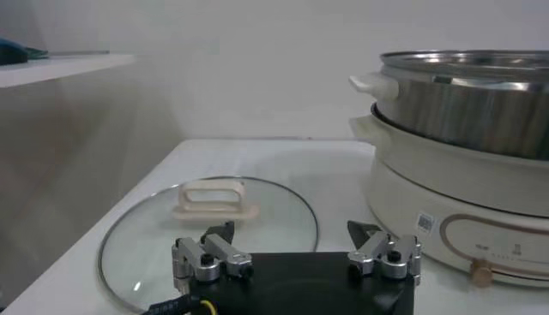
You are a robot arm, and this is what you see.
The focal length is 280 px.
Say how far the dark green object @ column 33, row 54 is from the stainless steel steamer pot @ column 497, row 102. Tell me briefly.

0.693 metres or so.

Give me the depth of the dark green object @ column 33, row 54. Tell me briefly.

The depth is 0.503 metres.

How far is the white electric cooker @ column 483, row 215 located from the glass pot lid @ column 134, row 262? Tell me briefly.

That's roughly 0.380 metres.

